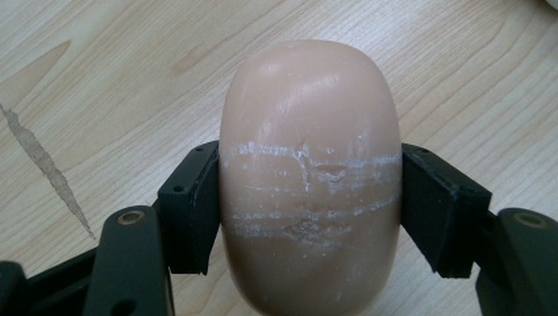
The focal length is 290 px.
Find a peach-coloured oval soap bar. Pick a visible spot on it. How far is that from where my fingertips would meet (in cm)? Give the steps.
Where the fingertips would meet: at (303, 177), depth ≈ 11.4 cm
Peach-coloured oval soap bar: at (311, 144), depth ≈ 7.5 cm
Ahead = object depth - fingertip depth = 7.5 - 11.4 = -3.9 cm
Right of the fingertips ≈ -0.1 cm
Down from the fingertips ≈ -1.1 cm
Straight-line distance = √(ahead² + right² + down²) = √((-3.9)² + (-0.1)² + (-1.1)²) = 4.1 cm
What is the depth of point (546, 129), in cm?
14.6
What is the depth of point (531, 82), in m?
0.147
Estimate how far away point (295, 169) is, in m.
0.075
